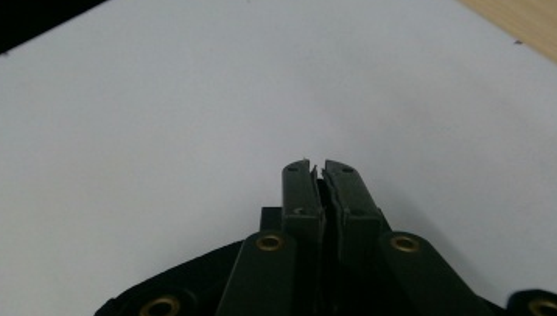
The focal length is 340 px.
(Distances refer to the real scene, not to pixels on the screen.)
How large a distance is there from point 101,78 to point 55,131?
0.137ft

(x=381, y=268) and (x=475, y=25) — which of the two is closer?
(x=381, y=268)

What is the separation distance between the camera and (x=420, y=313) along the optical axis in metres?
0.050

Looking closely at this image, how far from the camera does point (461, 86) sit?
170 millimetres

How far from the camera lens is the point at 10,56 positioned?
0.235m

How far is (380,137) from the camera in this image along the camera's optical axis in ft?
0.536

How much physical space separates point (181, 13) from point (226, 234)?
15.9 centimetres

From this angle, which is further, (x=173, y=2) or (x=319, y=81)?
(x=173, y=2)

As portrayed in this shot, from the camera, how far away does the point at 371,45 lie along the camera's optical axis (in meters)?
0.191

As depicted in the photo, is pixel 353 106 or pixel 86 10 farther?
pixel 86 10

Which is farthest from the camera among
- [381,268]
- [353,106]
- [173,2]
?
[173,2]

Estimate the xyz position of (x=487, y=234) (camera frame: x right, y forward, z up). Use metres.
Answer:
(0.085, 0.135, -0.031)

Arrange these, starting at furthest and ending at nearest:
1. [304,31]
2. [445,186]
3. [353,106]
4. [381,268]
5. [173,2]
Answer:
[173,2]
[304,31]
[353,106]
[445,186]
[381,268]

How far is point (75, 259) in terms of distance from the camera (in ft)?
0.516

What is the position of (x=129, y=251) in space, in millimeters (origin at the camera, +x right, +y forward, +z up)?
(-68, 155, -43)

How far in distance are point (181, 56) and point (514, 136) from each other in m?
0.185

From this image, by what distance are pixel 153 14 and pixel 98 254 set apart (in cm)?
16.3

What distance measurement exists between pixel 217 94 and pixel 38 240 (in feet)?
0.380

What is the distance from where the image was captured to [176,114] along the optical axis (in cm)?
18.9

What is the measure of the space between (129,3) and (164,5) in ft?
0.091

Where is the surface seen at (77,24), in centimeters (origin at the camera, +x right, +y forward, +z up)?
(-14.3, 24.1, 9.5)

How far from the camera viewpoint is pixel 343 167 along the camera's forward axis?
0.361ft

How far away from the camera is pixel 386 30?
0.195 metres
